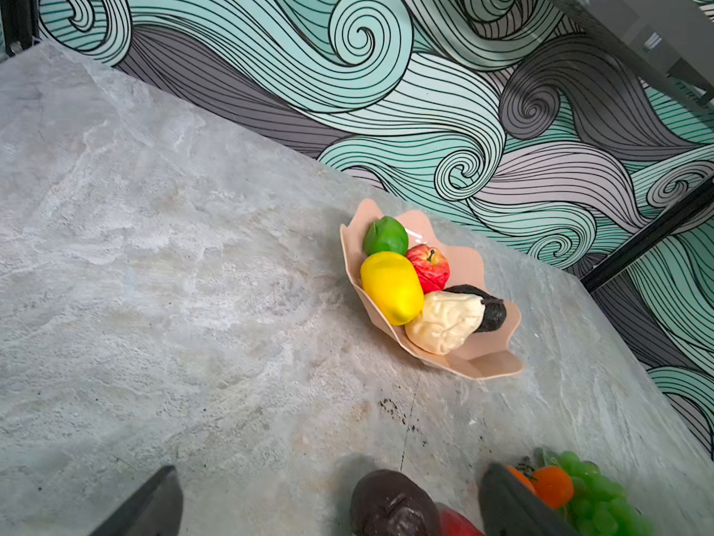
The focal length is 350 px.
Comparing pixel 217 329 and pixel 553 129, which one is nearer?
pixel 217 329

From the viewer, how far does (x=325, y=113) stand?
605mm

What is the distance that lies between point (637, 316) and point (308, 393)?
0.855 m

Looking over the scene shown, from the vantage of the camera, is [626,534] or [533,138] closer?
[626,534]

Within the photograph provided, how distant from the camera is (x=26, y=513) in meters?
0.170

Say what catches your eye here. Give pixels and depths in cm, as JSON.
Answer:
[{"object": "pale fruit", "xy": [446, 321], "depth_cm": 37.3}, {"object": "peach fruit bowl", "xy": [486, 364], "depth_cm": 39.2}, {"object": "dark avocado", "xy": [492, 311], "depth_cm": 41.1}]

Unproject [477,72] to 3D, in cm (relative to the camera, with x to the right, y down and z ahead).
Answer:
(19.5, -30.0, 60.2)

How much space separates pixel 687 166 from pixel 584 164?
0.218 metres

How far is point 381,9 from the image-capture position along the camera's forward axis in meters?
0.527

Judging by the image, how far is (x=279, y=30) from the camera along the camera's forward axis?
0.522 meters

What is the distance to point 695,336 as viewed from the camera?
0.745 metres

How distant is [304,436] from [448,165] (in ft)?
1.868

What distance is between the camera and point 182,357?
270mm

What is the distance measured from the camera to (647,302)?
0.828 metres

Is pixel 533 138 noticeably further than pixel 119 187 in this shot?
Yes

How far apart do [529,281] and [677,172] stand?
1.230ft

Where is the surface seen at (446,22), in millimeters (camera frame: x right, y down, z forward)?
(131, -346, 549)

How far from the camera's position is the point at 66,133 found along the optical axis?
1.191 ft
